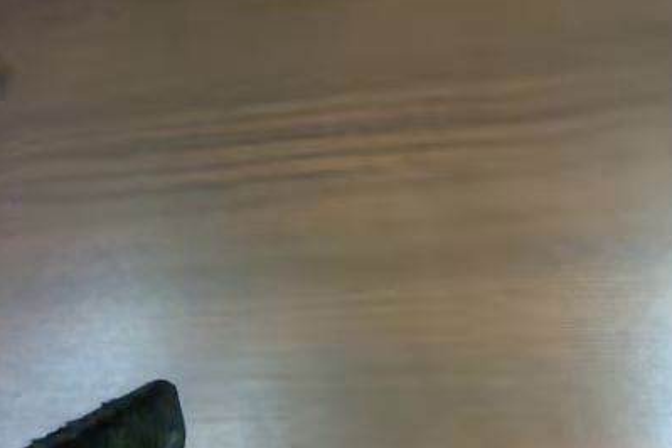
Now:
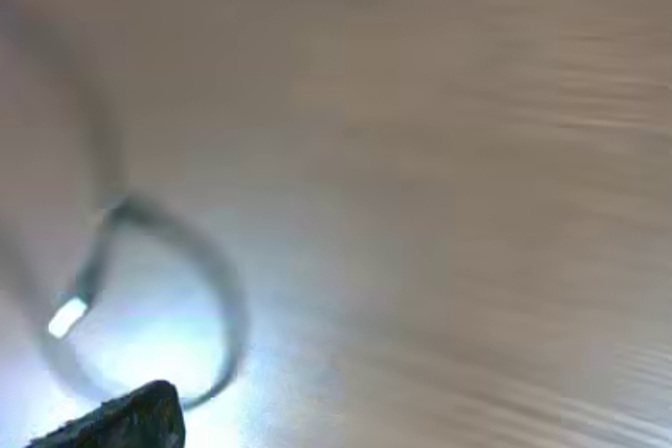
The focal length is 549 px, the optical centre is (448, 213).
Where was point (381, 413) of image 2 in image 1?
[160, 214]
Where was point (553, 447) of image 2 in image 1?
[341, 169]
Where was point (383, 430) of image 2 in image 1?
[170, 233]
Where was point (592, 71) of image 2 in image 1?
out of view
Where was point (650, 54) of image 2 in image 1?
out of view
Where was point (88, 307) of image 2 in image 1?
out of view
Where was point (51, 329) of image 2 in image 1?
out of view
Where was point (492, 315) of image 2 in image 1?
[220, 44]
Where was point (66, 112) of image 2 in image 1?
out of view
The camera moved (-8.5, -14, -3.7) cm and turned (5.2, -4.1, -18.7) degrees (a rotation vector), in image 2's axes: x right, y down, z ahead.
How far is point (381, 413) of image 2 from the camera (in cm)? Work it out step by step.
Same point in image 1: (160, 214)
Lens distortion: small
Corrected for the turn = (160, 214) rotated by (-5.2, 4.1, 18.7) degrees = (215, 179)
Parallax in y = 179 - 413 = -234 px
Pixels from centre = 179 - 213 = -34 px
Depth = (focal length * move down - pixels from centre * move ahead) / parallax = (549 * (-14) - (-34) * (-3.7)) / (-234) = (-7686 - 125.8) / (-234) = -7811.8 / (-234) = 33.4 cm
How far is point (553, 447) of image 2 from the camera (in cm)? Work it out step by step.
Same point in image 1: (341, 169)
Lens distortion: small
Corrected for the turn = (341, 169) rotated by (-5.2, 4.1, 18.7) degrees = (392, 193)
Parallax in y = 193 - 447 = -254 px
Pixels from centre = 193 - 213 = -20 px
Depth = (focal length * move down - pixels from centre * move ahead) / parallax = (549 * (-14) - (-20) * (-3.7)) / (-254) = (-7686 - 74) / (-254) = -7760 / (-254) = 30.6 cm
